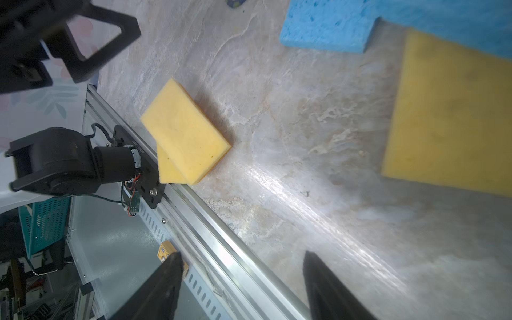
Tell me how to nudge the arm so it's aiming right at the blue sponge at x=331, y=24.
Answer:
Adjust 7.6 cm right and 11.5 cm up.
Tell me how to nudge the arm so it's aiming right at the pale yellow sponge at x=194, y=146.
Answer:
Adjust 5.7 cm left and 0.2 cm up.
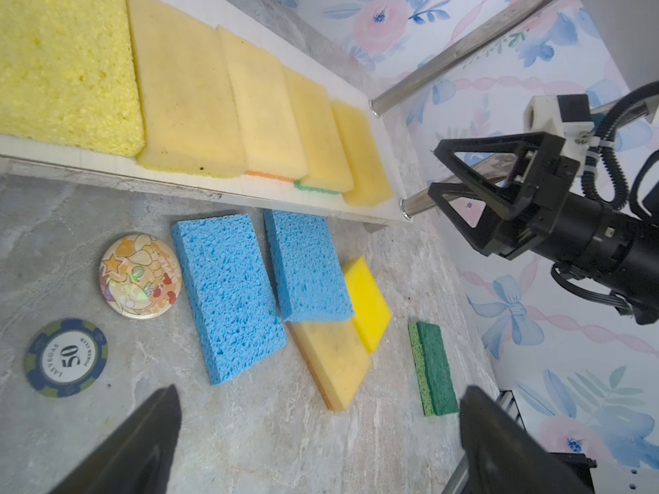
Tell me how to nudge the arm so it's aiming right at the yellow sponge at x=43, y=49.
Answer:
Adjust 13.5 cm left and 8.0 cm up.
